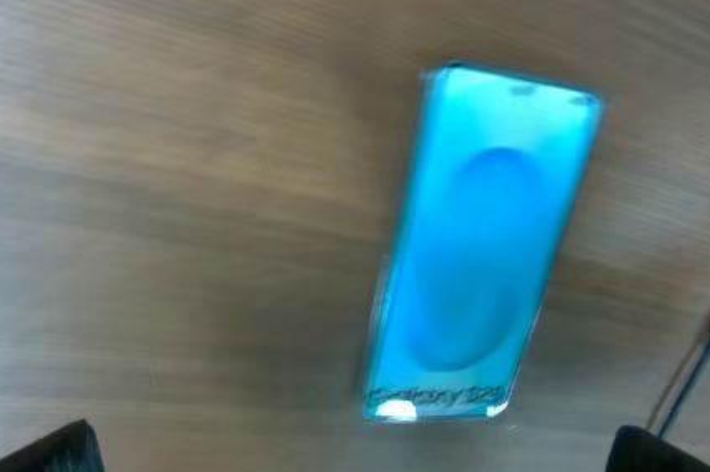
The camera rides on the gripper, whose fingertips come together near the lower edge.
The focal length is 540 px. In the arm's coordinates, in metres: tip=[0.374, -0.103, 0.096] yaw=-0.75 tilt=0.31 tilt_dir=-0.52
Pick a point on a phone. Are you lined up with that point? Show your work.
Phone: at (507, 127)
Going straight down, the gripper lands at: (270, 244)
Error right in the image ≈ 0.084 m
Error up in the image ≈ 0.040 m
Image right, in the arm's axes = (cos(yaw), sin(yaw)) = (cos(-0.75), sin(-0.75)) = (0.732, -0.682)
Image up, in the arm's axes = (-sin(yaw), cos(yaw)) = (0.682, 0.732)
Move = error right * image right + error up * image up = 0.084 * (0.732, -0.682) + 0.040 * (0.682, 0.732) = (0.089, -0.028) m
New position = tip + move = (0.374, -0.103) + (0.089, -0.028) = (0.463, -0.131) m
Distance to move = sqrt(0.089^2 + (-0.028)^2) = 0.093 m
Lined up (within 0.02 m)? 0.093 >= 0.02, so no
